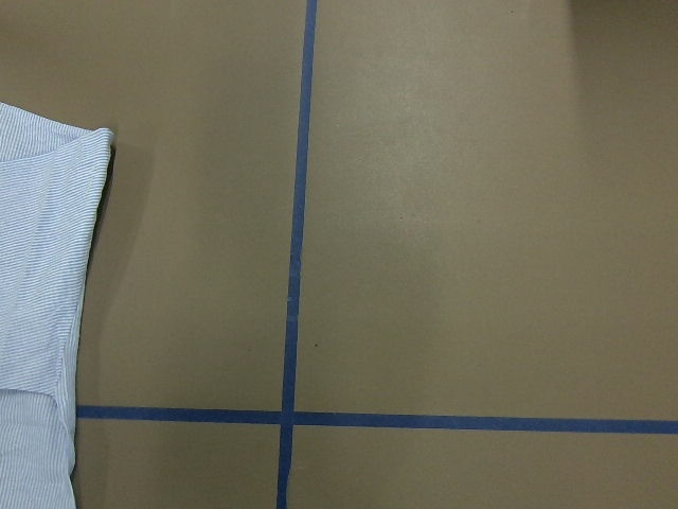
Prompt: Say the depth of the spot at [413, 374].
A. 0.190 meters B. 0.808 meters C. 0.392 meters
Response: C

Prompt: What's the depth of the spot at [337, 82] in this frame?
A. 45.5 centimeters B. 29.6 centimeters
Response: A

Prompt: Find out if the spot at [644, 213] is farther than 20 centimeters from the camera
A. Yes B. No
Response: A

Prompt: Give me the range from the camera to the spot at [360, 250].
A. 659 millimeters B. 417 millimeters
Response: B

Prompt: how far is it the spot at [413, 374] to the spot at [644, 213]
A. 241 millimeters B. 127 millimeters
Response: A

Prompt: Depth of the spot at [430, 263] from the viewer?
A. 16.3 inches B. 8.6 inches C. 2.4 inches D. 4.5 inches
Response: A

